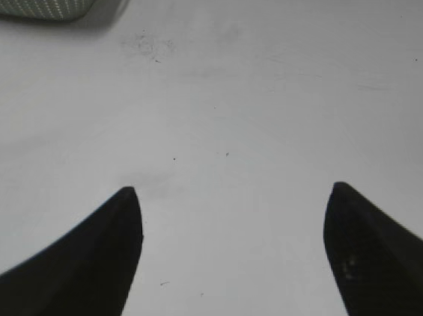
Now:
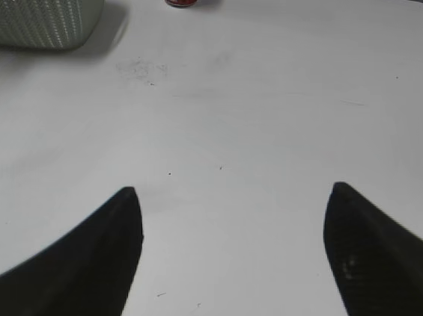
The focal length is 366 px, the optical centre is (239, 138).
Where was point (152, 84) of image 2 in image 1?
[157, 60]
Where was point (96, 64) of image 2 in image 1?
[99, 37]
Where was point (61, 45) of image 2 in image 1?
[62, 16]
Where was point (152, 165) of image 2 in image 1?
[156, 149]
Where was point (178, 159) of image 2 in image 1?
[183, 143]
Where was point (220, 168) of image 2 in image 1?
[226, 154]
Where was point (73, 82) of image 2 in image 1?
[75, 57]
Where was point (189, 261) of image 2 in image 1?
[193, 251]
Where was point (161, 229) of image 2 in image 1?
[165, 217]
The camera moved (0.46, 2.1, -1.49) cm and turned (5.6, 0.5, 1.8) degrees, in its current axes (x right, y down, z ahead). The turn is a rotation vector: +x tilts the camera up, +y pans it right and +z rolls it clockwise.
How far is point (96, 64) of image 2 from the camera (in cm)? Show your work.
In image 1: (99, 37)
Lens distortion: small
With the camera's turn undone = (99, 37) rotated by (-5.6, -0.5, -1.8) degrees = (96, 79)
Disparity in y = 79 - 64 = 15 px
Pixels from centre = 79 - 138 = -59 px
Depth = (focal length * move down - pixels from centre * move ahead) / disparity = (366 * 2.1 - (-59) * (-1.49)) / 15 = (768.6 - 87.91) / 15 = 680.69 / 15 = 45.4 cm
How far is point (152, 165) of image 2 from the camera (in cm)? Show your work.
In image 1: (156, 149)
Lens distortion: small
With the camera's turn undone = (156, 149) rotated by (-5.6, -0.5, -1.8) degrees = (153, 188)
Disparity in y = 188 - 165 = 23 px
Pixels from centre = 188 - 138 = 50 px
Depth = (focal length * move down - pixels from centre * move ahead) / disparity = (366 * 2.1 - 50 * (-1.49)) / 23 = (768.6 - (-74.5)) / 23 = 843.1 / 23 = 36.7 cm
